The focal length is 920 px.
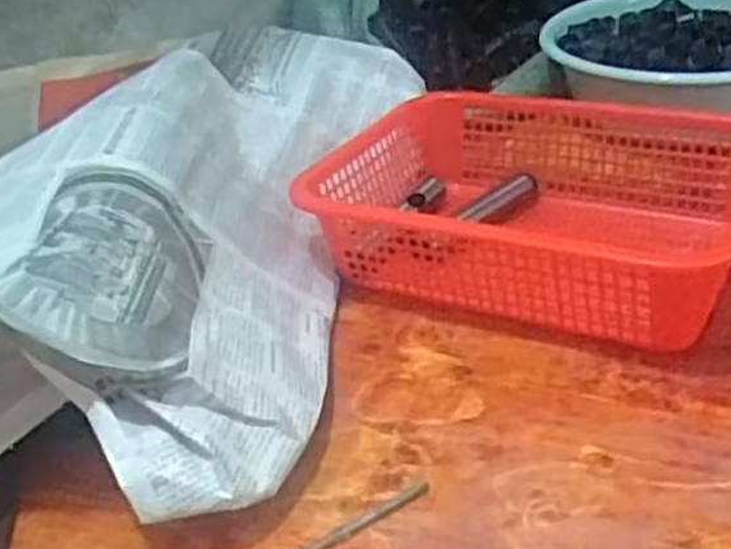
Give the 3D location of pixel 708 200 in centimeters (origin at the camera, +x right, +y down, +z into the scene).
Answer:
(27.7, -6.1, 73.7)

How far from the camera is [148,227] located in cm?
58.5

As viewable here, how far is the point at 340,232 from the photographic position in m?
0.694

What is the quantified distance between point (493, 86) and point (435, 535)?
1.824 feet

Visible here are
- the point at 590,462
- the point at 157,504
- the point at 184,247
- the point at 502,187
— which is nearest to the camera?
the point at 157,504

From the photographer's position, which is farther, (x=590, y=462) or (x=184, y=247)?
(x=184, y=247)

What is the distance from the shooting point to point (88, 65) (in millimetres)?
755

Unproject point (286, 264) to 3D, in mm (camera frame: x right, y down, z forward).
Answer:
(-61, -8, 709)

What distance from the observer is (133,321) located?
0.528m

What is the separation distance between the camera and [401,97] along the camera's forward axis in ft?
2.721

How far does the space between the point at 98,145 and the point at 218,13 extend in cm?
30.0

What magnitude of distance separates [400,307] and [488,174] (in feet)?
0.609

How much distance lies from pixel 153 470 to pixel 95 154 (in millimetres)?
232

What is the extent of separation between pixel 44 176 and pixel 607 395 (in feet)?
1.285

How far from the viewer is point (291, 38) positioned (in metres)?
0.838

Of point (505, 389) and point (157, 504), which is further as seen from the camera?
point (505, 389)

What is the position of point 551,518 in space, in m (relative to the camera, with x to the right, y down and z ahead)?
(0.102, 0.133, 0.517)

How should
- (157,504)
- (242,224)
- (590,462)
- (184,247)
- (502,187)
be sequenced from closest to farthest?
(157,504) < (590,462) < (184,247) < (242,224) < (502,187)

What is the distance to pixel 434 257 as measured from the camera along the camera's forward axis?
2.203ft

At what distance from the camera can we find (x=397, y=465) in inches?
22.35

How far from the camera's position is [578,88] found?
2.661 ft

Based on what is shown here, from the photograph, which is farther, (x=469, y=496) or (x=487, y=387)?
(x=487, y=387)

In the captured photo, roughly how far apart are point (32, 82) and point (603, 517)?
0.508 m
